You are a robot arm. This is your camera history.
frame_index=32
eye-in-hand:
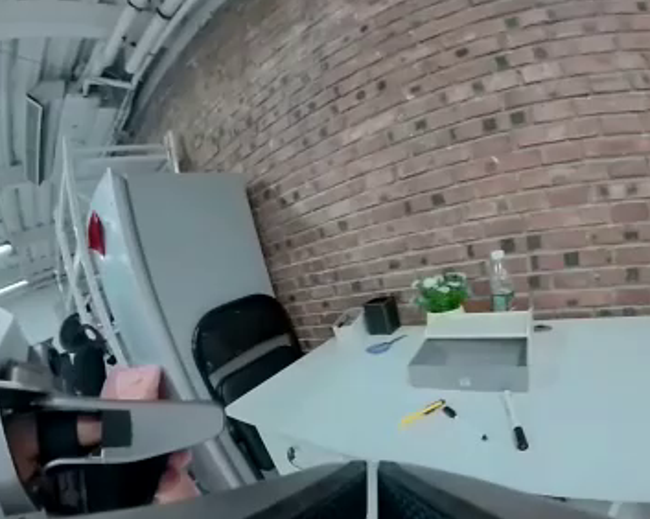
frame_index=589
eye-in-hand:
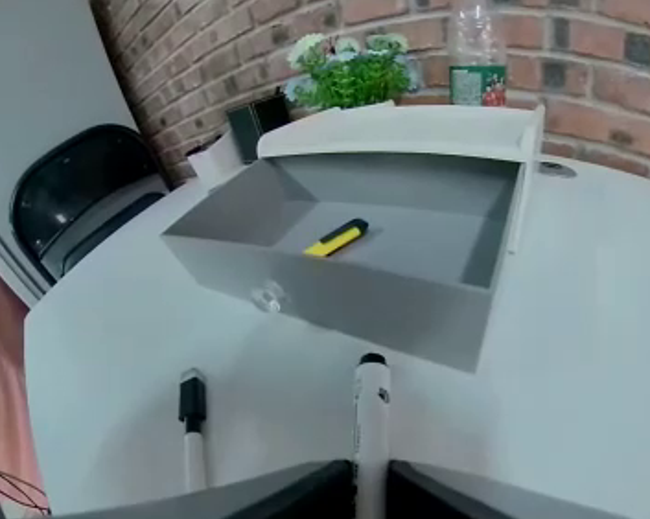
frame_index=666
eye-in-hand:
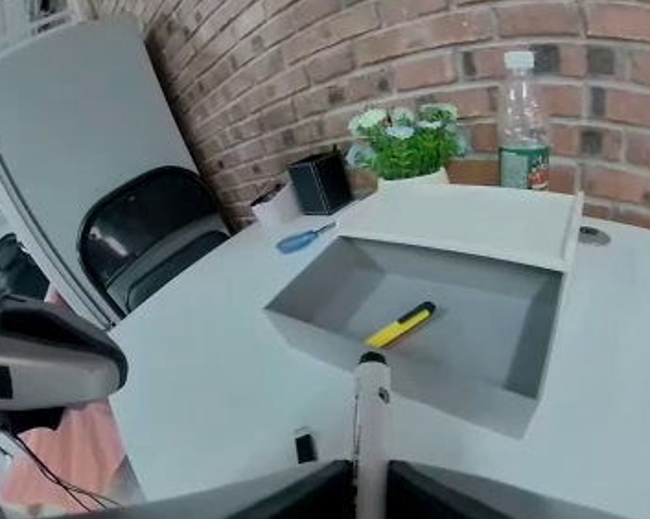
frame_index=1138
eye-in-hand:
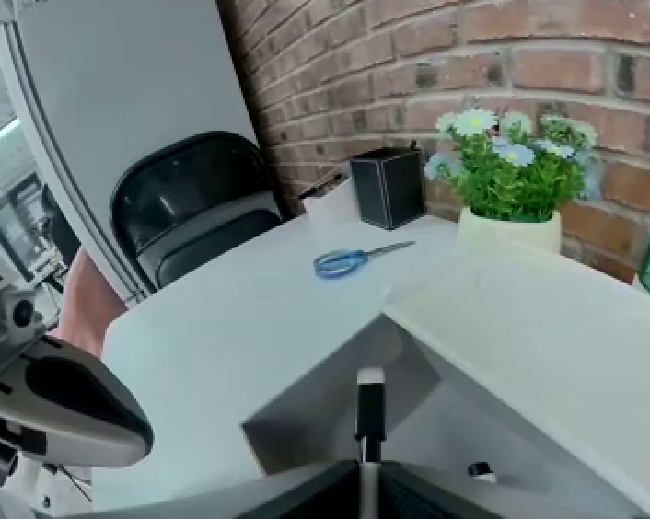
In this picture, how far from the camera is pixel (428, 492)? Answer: 6.0 cm
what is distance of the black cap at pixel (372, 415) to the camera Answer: 10.8 cm
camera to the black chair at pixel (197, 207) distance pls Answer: 74.7 cm
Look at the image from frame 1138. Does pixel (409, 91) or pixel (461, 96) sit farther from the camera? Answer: pixel (409, 91)
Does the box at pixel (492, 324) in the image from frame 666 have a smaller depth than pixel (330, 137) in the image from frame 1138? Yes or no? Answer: yes
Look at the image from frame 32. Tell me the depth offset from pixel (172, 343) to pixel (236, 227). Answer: 32.0 cm
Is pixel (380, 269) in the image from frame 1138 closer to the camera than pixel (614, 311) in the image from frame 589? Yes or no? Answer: no
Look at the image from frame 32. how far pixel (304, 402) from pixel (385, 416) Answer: 22.6 cm
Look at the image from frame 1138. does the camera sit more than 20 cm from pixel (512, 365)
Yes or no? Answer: no
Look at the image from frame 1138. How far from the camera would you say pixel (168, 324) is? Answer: 41.6 cm
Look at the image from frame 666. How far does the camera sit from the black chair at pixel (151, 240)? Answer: 78.7 cm
